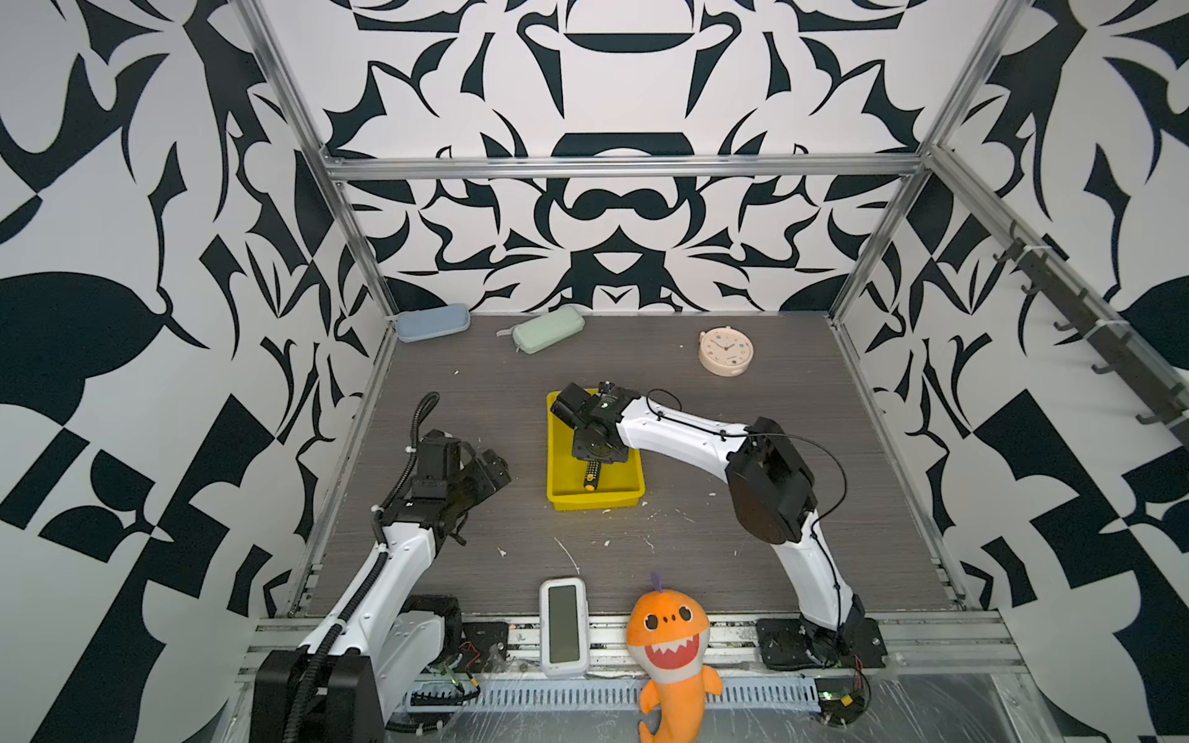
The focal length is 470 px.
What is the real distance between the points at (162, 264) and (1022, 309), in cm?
124.5
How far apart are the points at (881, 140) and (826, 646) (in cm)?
91.3
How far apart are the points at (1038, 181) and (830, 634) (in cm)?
74.6
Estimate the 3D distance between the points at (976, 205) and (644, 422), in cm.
69.6
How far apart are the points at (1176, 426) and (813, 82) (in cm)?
71.1
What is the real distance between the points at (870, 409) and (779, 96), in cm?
71.2
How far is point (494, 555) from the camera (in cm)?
85.4
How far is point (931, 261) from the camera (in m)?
0.944
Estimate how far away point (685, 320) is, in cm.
126.6
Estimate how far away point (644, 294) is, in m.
1.231
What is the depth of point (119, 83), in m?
0.556
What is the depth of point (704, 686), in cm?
68.3
